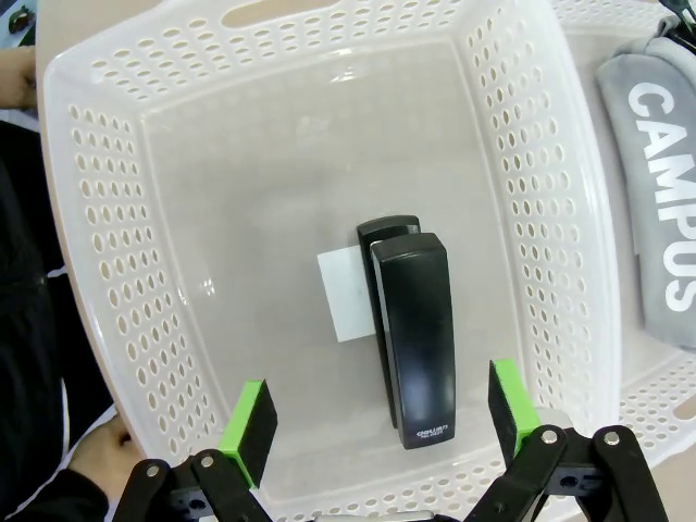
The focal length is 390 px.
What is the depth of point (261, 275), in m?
0.207
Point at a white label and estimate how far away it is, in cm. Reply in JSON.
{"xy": [345, 294], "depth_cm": 21.2}
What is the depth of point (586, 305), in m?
0.158
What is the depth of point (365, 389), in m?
0.221
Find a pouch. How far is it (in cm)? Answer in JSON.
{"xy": [660, 201], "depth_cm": 19.4}
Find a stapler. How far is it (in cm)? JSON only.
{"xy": [410, 349], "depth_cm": 16.3}
